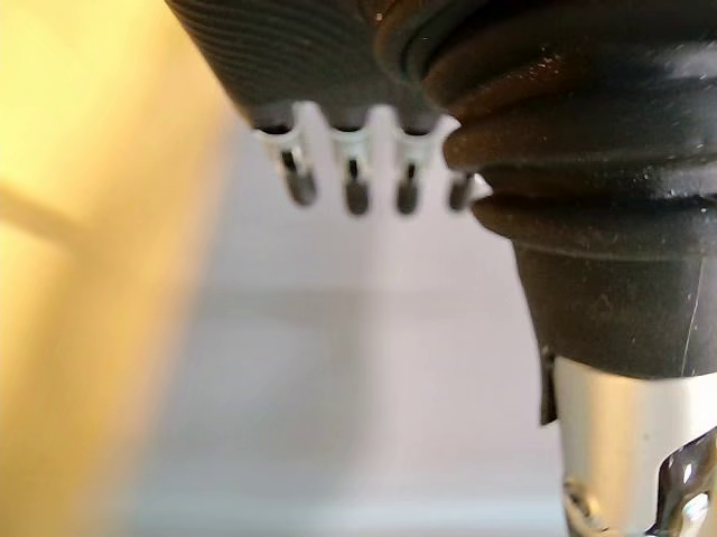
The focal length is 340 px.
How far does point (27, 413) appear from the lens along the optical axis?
10.3 cm

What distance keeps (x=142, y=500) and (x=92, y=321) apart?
9.7 centimetres

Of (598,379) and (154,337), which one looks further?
(154,337)

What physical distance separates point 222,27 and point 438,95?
4.6 centimetres

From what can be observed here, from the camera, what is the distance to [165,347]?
18.0cm

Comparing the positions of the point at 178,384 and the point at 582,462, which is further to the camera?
the point at 178,384

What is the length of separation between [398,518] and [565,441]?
0.171m

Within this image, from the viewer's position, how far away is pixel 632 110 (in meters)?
0.041

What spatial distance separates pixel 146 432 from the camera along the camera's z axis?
16.6 centimetres

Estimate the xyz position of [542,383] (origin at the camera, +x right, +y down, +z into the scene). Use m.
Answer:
(0.039, 0.024, 0.078)

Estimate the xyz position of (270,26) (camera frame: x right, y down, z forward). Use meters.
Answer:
(-0.020, -0.051, 0.068)

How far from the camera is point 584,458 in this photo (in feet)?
0.228

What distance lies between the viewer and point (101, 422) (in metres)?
0.135

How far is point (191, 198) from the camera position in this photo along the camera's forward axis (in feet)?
0.672

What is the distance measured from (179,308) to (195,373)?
4.2 cm

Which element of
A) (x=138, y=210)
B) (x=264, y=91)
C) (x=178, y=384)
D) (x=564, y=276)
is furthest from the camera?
(x=178, y=384)

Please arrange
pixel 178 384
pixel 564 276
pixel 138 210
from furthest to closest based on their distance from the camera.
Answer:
1. pixel 178 384
2. pixel 138 210
3. pixel 564 276

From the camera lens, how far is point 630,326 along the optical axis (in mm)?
56

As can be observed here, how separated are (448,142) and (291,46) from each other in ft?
0.131

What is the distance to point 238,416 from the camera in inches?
8.18

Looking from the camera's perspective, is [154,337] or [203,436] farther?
[203,436]

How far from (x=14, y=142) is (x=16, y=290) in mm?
42

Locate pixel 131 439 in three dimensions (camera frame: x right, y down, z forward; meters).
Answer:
(-0.109, 0.073, 0.155)
